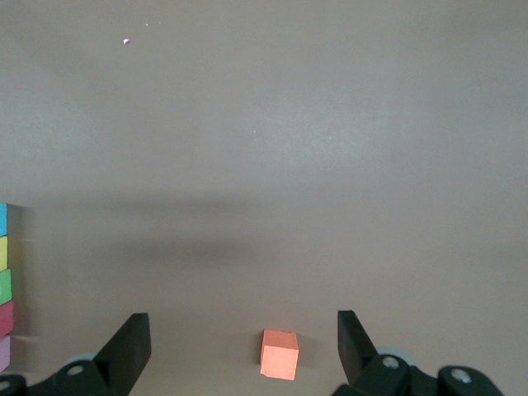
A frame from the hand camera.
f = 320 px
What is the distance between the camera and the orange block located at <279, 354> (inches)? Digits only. 22.2
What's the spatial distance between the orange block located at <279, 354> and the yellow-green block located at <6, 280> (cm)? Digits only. 52.1
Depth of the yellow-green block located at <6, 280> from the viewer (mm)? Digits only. 586
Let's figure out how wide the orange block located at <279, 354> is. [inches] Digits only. 2.5
